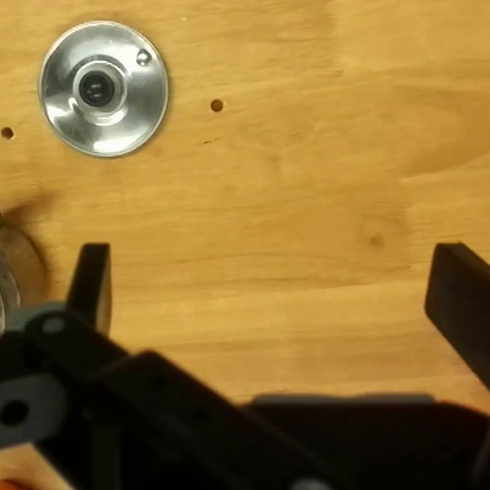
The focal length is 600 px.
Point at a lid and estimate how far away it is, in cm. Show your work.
Position in the image: (102, 76)
Opposite edges: (103, 21), (103, 156)
Size in pixels = 156 − 21 = 135 px
Actual size ≈ 9.4 cm
Distance from the camera = focal length × actual size ÷ size in pixels = 600 × 9.4 ÷ 135 = 41.8 cm
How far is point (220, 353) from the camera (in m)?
0.46
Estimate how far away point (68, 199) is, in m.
0.45
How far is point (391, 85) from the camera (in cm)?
40.2
